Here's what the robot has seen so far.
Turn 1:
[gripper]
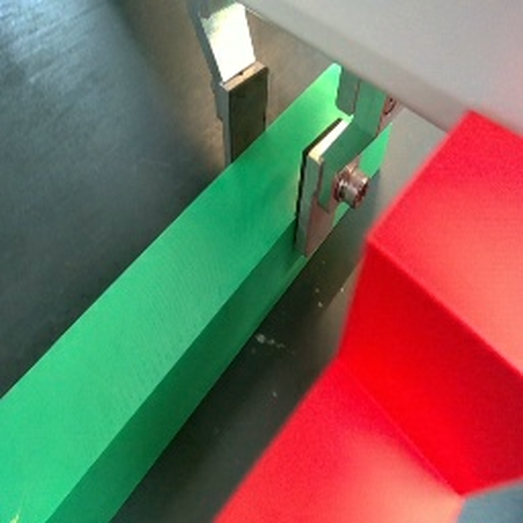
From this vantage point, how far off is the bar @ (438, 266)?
It's roughly 4.4 cm from the lens.
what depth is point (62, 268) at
The depth is 14.3 cm.
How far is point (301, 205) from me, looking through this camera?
About 12.7 cm.
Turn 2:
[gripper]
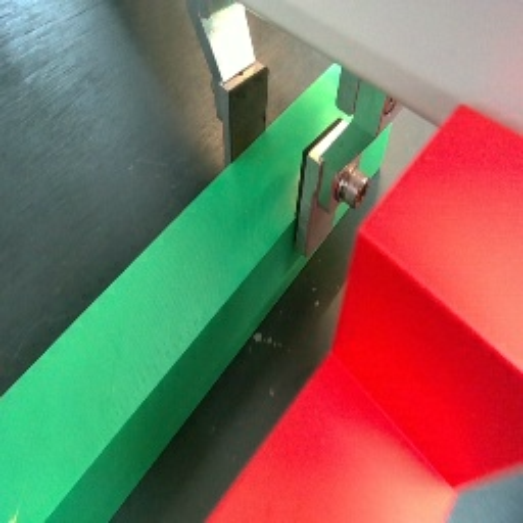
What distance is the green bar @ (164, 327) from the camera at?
Approximately 11.4 cm.
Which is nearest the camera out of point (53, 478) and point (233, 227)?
Point (53, 478) is nearer.
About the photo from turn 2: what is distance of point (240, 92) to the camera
Maybe 13.8 cm.
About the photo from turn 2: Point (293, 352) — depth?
14.4 cm.
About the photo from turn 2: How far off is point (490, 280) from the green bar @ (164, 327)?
About 9.7 cm, straight-line.
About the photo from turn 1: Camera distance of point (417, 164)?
Its depth is about 18.9 cm.
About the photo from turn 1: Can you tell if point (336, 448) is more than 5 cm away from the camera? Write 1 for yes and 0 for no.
1
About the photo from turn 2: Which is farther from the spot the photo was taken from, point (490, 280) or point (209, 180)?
It's point (209, 180).
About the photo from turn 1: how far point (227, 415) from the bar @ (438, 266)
Close to 10.9 cm.
